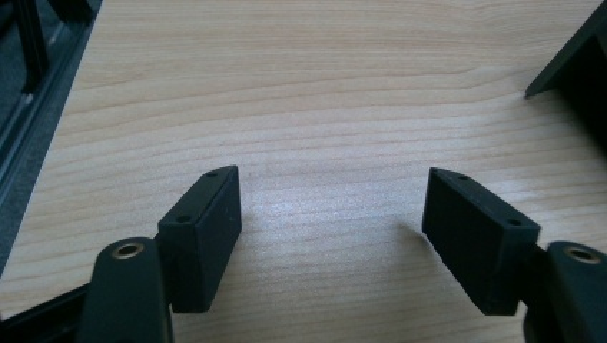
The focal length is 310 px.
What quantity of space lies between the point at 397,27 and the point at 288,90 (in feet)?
0.245

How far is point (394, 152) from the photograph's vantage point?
129 mm

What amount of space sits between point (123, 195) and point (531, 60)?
201mm

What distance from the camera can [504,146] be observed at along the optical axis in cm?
13.3

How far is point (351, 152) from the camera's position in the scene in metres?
0.128

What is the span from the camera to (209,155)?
0.408 feet

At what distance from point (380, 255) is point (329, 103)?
0.069m

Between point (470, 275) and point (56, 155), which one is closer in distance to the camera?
point (470, 275)

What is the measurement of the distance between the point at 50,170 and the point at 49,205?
1.5 cm

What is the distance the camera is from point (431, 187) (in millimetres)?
91

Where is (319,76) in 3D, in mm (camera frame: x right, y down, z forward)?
(8, -45, 147)

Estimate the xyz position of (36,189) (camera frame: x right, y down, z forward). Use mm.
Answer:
(-99, 7, 114)

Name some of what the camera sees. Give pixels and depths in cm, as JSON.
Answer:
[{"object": "basket", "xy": [573, 65], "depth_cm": 13.0}]

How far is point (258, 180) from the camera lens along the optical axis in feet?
0.394

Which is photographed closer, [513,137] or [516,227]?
[516,227]

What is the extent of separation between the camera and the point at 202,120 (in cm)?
13.2

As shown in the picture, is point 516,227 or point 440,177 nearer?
point 516,227

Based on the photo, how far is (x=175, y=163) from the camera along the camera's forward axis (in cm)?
12.2
